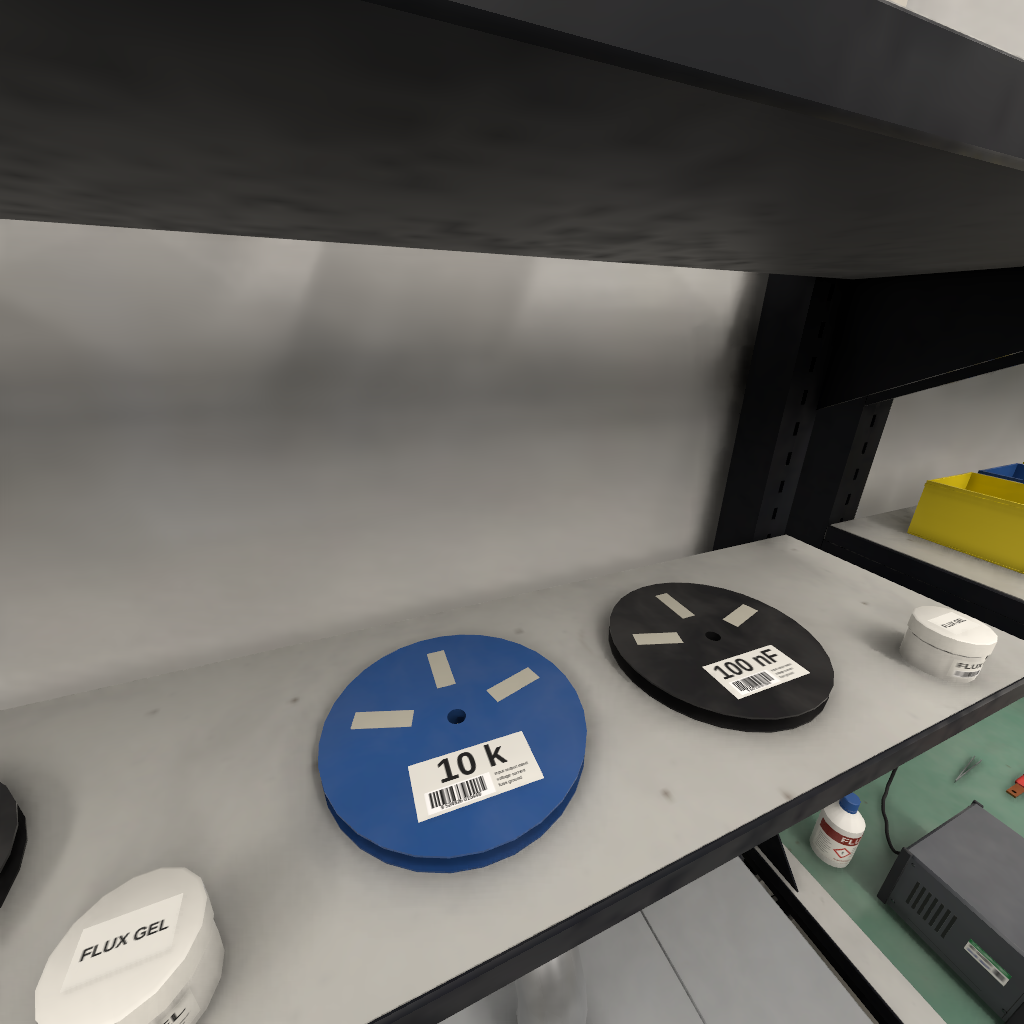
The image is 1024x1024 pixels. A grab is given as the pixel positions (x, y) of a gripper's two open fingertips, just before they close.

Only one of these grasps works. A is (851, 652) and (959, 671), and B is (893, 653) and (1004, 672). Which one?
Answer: B

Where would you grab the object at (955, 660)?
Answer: [[886, 632], [1001, 677]]

